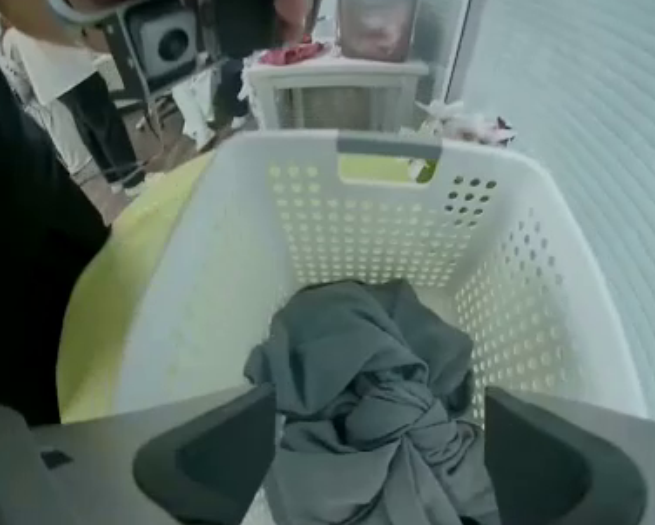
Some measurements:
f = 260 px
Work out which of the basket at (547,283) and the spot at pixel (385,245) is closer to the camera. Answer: the basket at (547,283)
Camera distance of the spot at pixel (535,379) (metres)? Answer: approximately 0.155 metres
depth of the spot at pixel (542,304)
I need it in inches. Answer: approximately 6.1 inches
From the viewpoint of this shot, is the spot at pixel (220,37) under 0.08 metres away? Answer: no
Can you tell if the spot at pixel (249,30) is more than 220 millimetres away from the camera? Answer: no
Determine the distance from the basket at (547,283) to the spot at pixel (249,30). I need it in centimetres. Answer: approximately 24.4 centimetres
